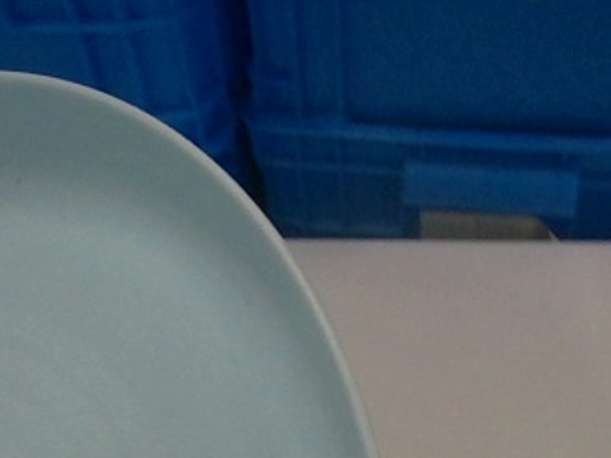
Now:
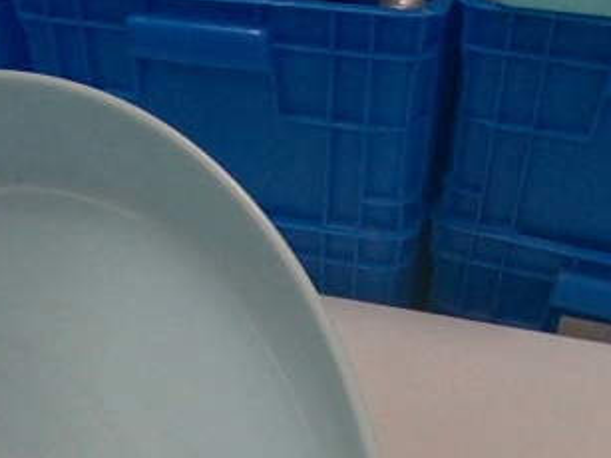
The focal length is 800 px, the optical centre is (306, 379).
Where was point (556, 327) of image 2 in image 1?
[417, 229]
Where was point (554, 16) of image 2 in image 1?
out of view
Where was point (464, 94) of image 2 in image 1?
out of view
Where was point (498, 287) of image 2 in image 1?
[341, 191]
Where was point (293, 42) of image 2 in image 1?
out of view
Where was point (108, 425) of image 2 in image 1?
moved
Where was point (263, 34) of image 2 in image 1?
out of view
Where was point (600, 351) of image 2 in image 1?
[465, 254]
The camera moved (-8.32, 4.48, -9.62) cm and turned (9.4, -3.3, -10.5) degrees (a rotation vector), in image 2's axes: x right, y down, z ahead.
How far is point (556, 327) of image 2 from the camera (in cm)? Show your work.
In image 1: (417, 229)
Lens distortion: small
Corrected for the turn = (417, 229) rotated by (-9.4, 3.3, 10.5) degrees = (476, 387)
Shift in x = 476 - 556 = -80 px
Pixels from centre = 476 - 306 = 170 px
Depth = (focal length × move right - pixels from centre × move ahead) / shift = (800 × (-8.32) - 170 × (-9.62)) / (-80) = (-6656 - (-1635.4)) / (-80) = -5020.6 / (-80) = 62.8 cm
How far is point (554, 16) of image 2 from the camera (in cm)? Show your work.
In image 1: out of view, so can't triangulate
Depth ≈ 50.1 cm
